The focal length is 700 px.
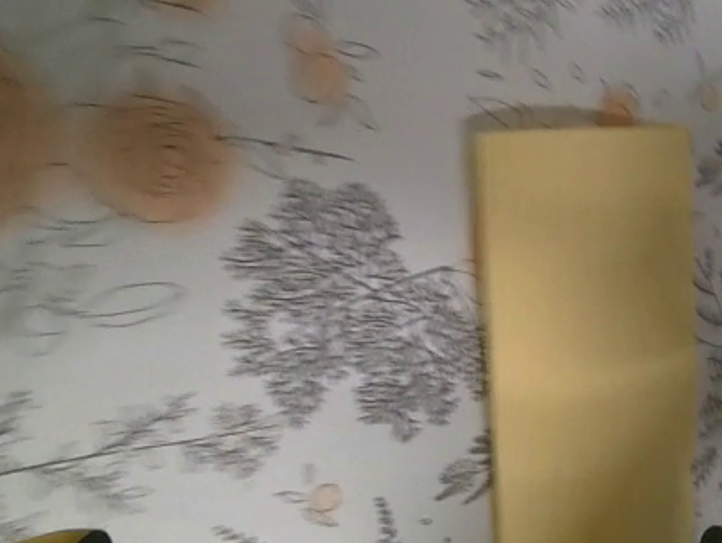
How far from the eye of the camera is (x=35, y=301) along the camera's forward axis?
0.458 ft

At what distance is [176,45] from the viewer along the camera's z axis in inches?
5.93

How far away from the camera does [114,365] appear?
0.485 ft

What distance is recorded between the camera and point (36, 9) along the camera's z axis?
13.7 cm

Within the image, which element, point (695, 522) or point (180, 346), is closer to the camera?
point (180, 346)

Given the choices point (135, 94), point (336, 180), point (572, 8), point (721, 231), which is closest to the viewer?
point (135, 94)

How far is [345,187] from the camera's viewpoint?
0.566 feet

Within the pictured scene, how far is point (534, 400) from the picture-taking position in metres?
0.206

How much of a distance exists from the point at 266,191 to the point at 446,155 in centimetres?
5.2

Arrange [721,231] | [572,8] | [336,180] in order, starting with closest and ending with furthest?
[336,180] → [572,8] → [721,231]

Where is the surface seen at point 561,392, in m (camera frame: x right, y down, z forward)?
(0.062, 0.037, 0.211)

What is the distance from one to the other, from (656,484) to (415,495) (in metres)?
0.103

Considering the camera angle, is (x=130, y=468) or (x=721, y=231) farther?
(x=721, y=231)

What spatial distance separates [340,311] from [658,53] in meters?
0.141

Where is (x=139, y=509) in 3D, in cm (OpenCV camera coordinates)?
(-4.8, 5.2, 15.1)

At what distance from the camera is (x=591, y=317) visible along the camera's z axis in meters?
0.216

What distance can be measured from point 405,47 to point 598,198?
8.0cm

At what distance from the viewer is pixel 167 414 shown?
0.154 metres

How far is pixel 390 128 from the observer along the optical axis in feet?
0.584

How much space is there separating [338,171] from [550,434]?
105 millimetres

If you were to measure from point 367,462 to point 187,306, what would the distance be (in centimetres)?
6.3

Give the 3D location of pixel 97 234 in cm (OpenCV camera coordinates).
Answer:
(-5.3, -0.7, 14.5)

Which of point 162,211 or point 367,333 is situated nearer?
point 162,211
